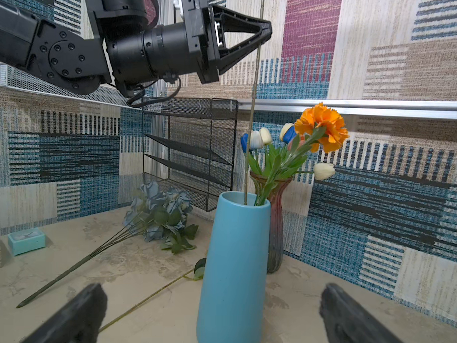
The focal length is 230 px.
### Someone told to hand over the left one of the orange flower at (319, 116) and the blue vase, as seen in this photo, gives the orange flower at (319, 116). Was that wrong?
yes

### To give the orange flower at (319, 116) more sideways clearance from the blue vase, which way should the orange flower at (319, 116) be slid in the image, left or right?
right

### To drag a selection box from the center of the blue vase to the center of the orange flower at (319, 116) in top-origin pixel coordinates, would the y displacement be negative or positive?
negative

